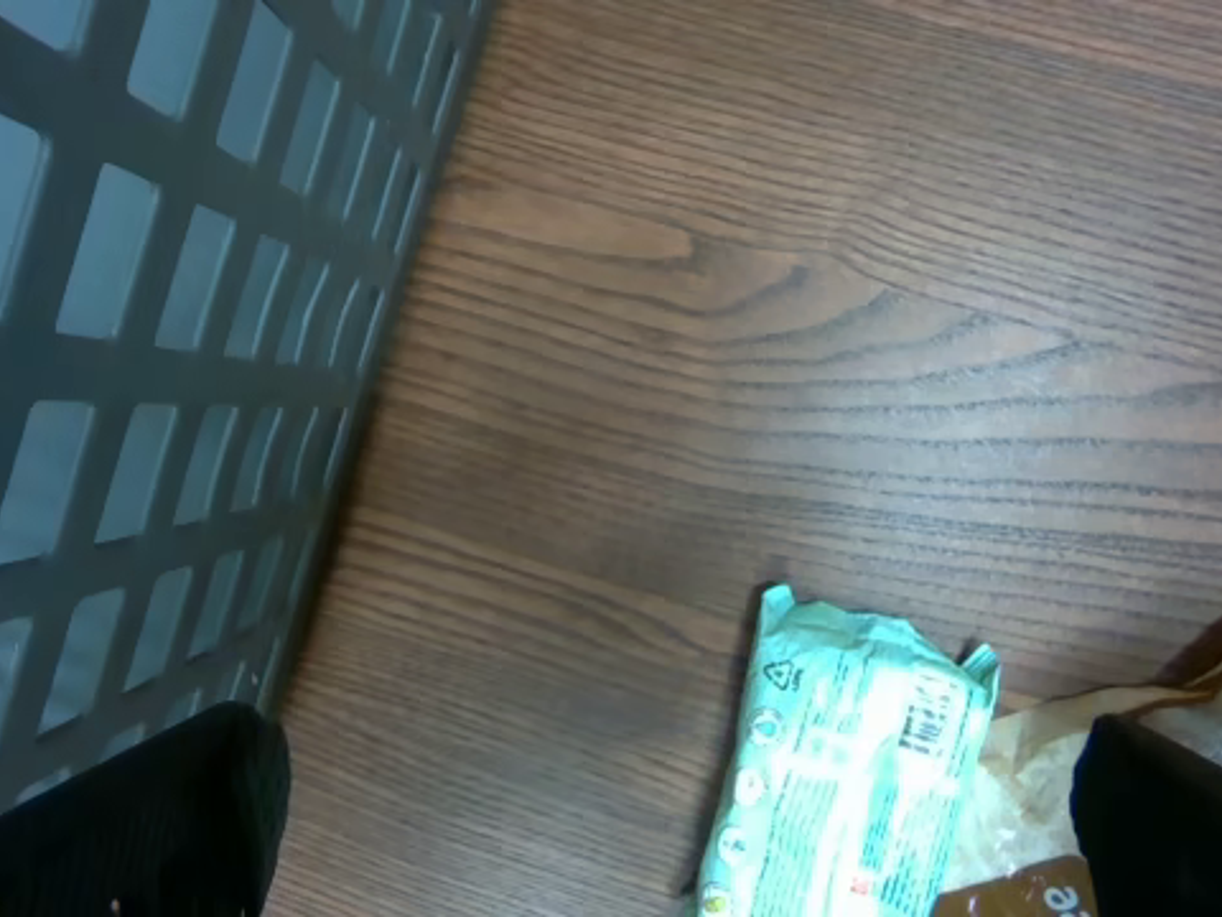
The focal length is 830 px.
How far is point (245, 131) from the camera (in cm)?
15.3
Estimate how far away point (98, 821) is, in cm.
6.9
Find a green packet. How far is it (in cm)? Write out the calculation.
Location: (864, 717)
Endpoints: (736, 748), (961, 800)
Apparent size = √((961 − 736)² + (800 − 748)²) = 231 px
Actual size ≈ 7.1 cm
Distance = focal length × actual size ÷ apparent size = 830 × 7.1 ÷ 231 = 25.5 cm
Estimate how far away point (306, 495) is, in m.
0.254
